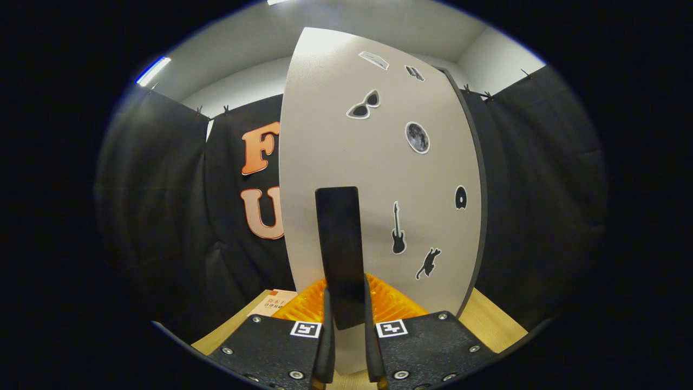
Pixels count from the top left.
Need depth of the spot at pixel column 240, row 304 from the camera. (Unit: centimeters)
66.3 cm

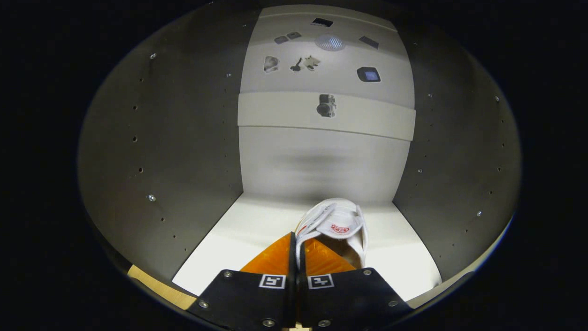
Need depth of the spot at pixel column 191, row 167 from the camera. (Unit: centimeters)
15.6 cm

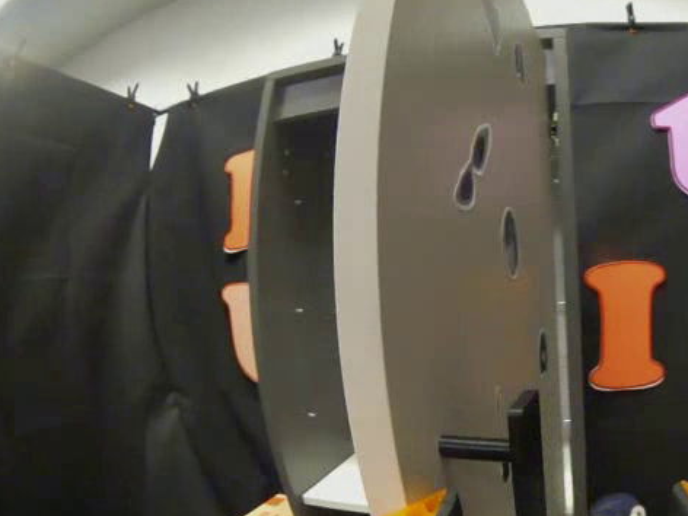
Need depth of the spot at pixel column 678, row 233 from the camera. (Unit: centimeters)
72.5 cm

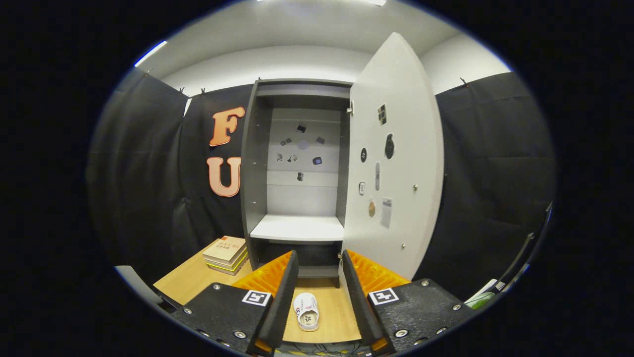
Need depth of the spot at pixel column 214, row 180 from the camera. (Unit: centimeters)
70.8 cm

